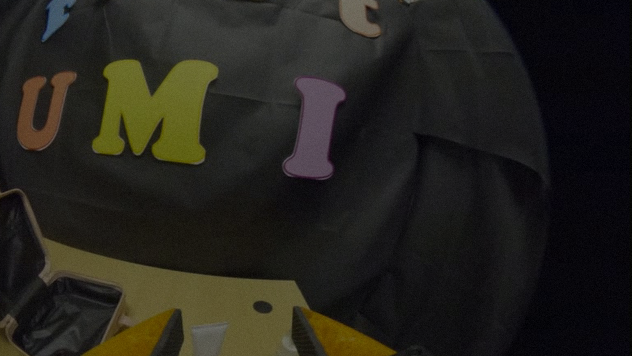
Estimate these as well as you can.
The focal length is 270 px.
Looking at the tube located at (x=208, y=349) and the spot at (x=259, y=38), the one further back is the spot at (x=259, y=38).
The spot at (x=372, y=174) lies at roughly 89 cm from the camera.
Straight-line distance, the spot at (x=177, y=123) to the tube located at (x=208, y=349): 60 cm.
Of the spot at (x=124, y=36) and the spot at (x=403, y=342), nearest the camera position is the spot at (x=124, y=36).
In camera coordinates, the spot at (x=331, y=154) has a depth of 78 cm.
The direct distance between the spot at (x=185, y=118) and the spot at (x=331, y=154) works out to 42 cm.
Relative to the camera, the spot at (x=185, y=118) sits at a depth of 63 cm.
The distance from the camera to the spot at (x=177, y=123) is 63 cm.
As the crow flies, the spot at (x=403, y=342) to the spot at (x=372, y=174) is 75 cm.
